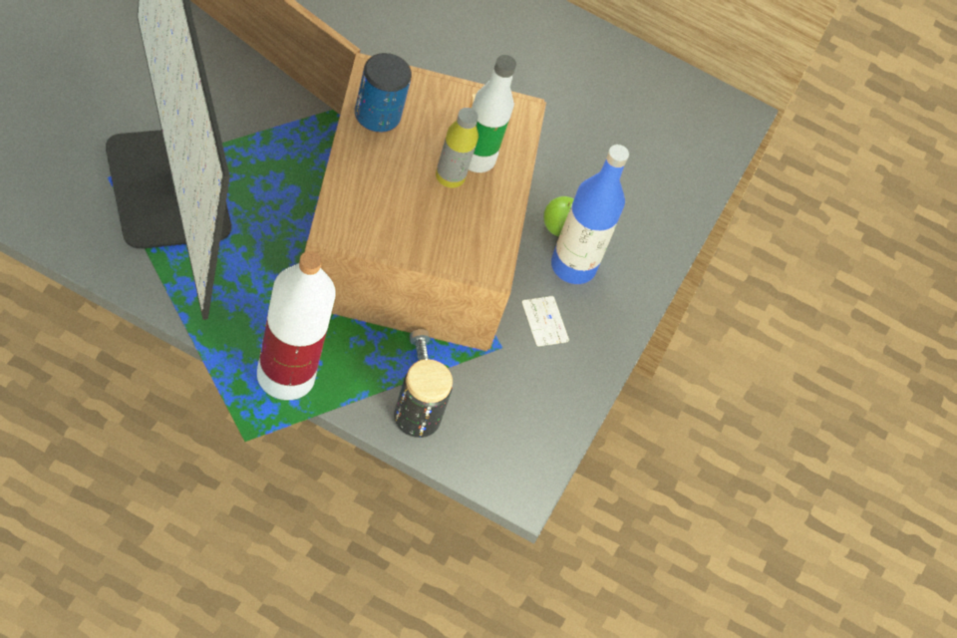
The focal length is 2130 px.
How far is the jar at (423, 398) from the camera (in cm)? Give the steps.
Real span ≈ 7.0 cm
Edges: (401, 391), (446, 406)
Span in the image = √((446 − 401)² + (406 − 391)²) = 47 px
Depth = focal length × real span ÷ span in the image = 2130 × 7.0 ÷ 47 = 317.2 cm
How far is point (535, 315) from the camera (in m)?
3.368
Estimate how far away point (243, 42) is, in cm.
355.5
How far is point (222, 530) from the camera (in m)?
4.075
